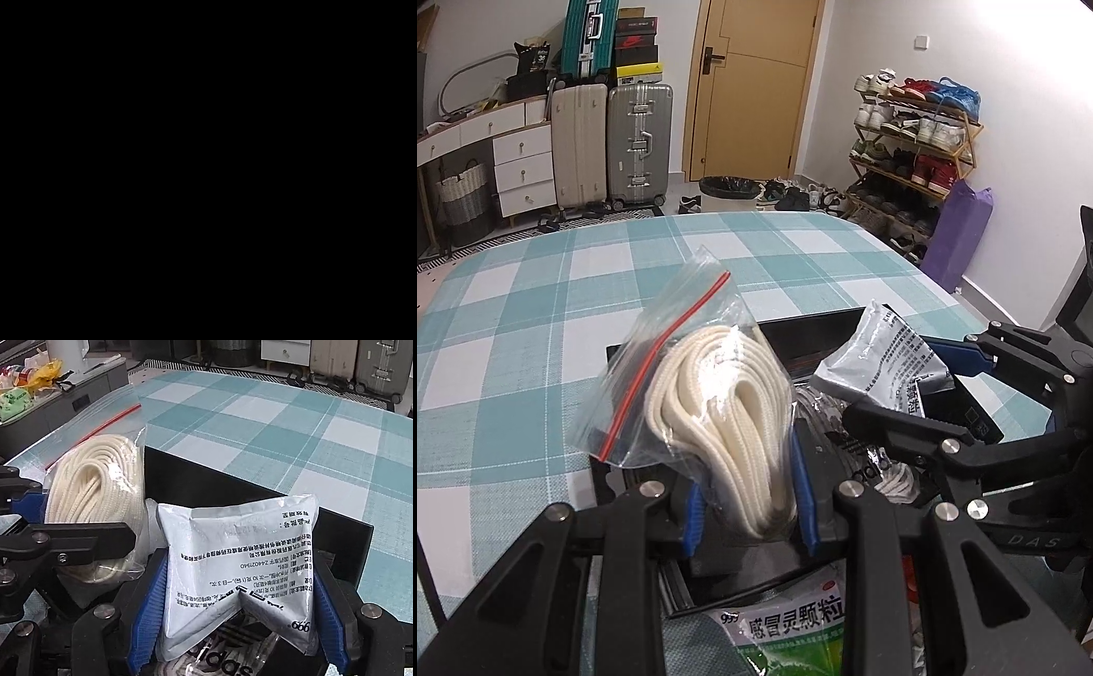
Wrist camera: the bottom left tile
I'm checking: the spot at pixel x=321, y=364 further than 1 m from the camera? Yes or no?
yes
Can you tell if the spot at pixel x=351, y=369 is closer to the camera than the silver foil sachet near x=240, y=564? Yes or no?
no
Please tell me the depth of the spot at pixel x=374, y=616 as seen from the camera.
~6.9 cm
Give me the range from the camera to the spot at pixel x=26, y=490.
~14.1 cm
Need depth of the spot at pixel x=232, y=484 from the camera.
~16.3 cm
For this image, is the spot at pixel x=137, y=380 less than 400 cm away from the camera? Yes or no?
yes
